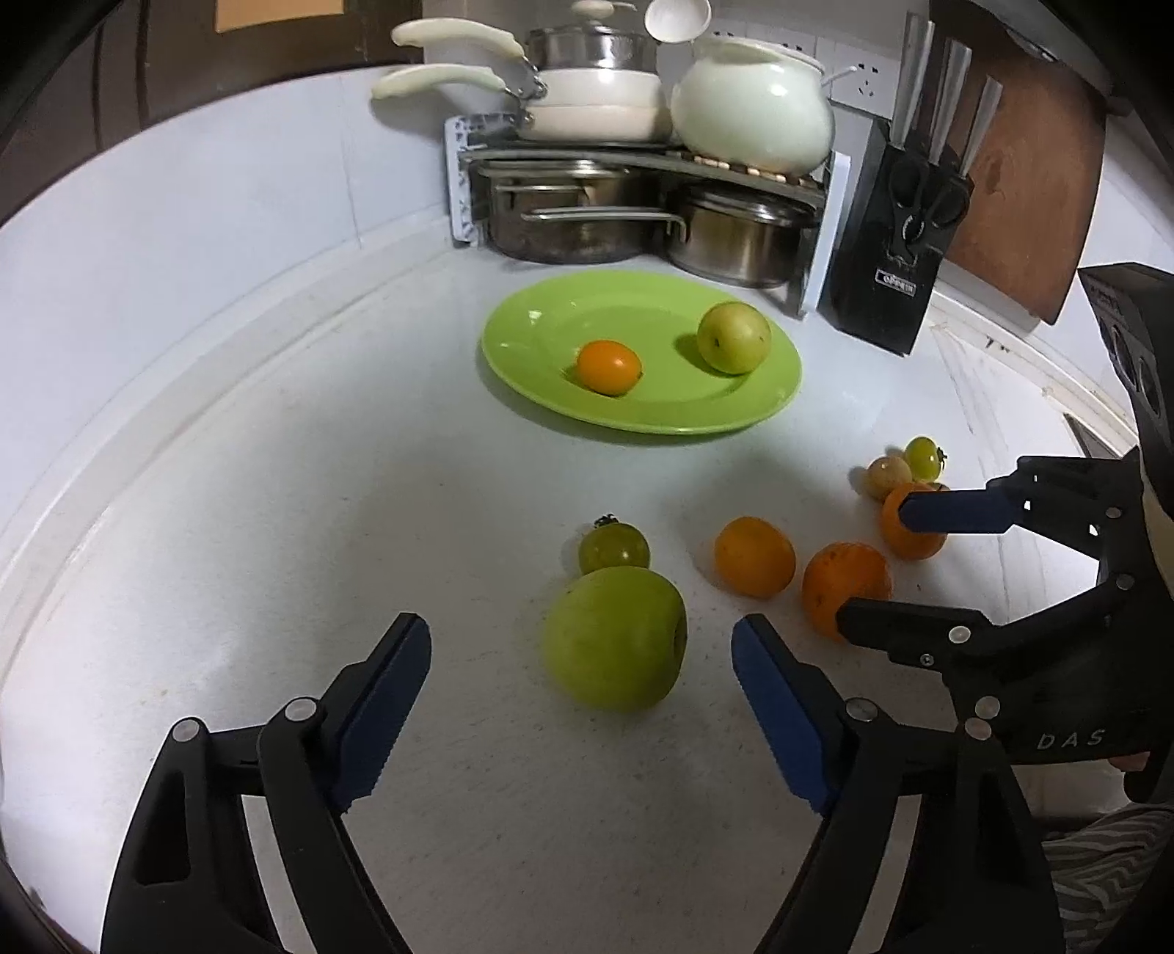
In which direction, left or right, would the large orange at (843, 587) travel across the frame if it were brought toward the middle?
left
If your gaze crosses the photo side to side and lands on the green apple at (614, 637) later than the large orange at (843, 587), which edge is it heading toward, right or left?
left
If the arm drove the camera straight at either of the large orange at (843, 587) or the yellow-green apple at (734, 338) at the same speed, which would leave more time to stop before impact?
the yellow-green apple
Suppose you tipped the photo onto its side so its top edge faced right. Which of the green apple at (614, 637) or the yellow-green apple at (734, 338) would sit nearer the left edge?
the green apple
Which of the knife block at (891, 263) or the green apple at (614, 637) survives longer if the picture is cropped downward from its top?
the green apple
